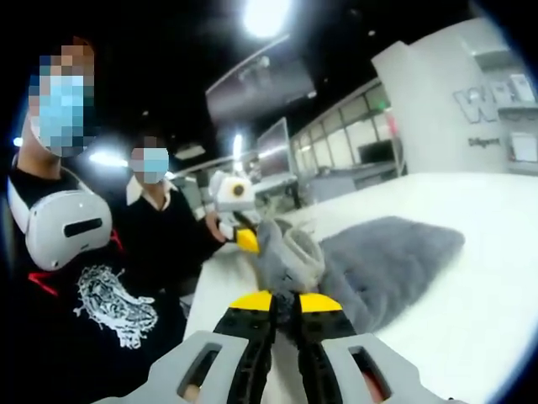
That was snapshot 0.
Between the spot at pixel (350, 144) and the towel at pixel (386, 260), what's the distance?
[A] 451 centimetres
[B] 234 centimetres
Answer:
[A] 451 centimetres
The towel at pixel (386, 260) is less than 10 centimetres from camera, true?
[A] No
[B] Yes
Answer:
[A] No
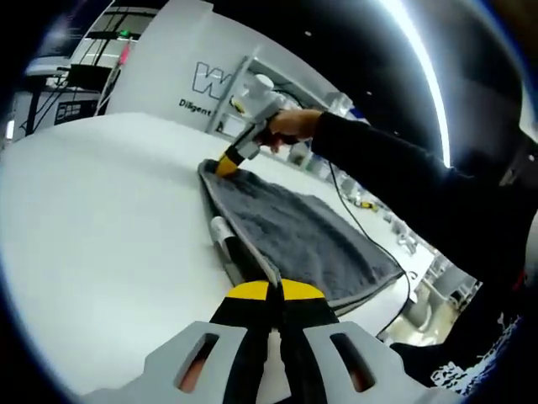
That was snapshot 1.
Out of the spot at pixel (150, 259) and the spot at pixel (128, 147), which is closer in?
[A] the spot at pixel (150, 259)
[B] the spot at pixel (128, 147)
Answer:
[A] the spot at pixel (150, 259)
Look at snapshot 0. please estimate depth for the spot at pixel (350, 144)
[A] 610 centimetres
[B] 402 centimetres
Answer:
[B] 402 centimetres
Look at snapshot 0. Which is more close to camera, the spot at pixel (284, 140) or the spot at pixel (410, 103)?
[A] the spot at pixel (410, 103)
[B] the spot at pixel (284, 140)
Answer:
[B] the spot at pixel (284, 140)
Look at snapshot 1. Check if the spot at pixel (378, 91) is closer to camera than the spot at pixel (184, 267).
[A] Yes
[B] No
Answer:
[B] No
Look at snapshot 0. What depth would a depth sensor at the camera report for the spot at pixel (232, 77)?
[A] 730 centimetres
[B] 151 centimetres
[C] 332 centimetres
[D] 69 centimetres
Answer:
[D] 69 centimetres
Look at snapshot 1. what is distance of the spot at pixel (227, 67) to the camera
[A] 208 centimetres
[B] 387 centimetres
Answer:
[A] 208 centimetres
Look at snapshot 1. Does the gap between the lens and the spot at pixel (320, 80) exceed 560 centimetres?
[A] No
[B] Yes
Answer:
[A] No
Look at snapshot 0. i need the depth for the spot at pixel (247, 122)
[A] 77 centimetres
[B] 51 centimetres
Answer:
[A] 77 centimetres
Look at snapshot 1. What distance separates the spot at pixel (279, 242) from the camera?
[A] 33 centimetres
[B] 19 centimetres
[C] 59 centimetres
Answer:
[B] 19 centimetres
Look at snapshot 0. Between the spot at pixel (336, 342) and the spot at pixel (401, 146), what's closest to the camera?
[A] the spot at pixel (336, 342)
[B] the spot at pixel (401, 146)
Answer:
[A] the spot at pixel (336, 342)
